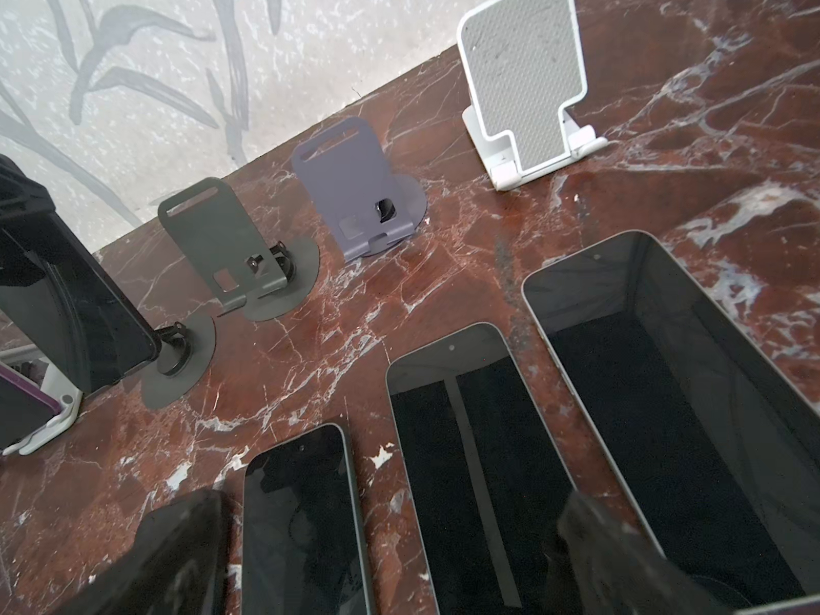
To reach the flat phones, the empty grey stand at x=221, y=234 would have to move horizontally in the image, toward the right.
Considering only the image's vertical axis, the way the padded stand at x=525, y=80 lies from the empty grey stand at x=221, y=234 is up.
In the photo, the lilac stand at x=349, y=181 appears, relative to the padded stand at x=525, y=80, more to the left.
